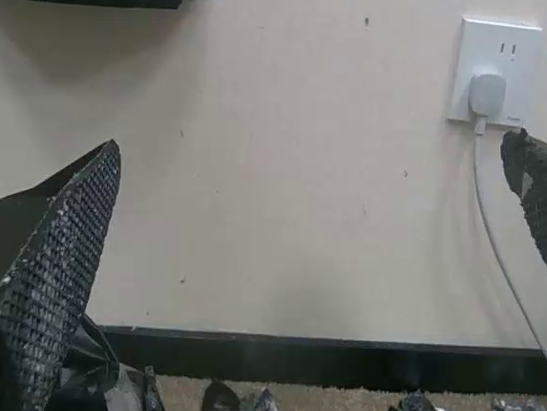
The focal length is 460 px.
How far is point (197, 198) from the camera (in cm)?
57.0
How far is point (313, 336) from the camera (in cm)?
62.6
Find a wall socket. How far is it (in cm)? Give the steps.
Location: (505, 49)
Edges: (456, 66), (532, 79)
Apparent size = √((532 - 456)² + (79 - 66)²) = 77 px
Real size ≈ 9.3 cm
Depth = focal length × real size / apparent size = 460 × 9.3 / 77 = 55.6 cm
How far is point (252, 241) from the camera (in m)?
0.587
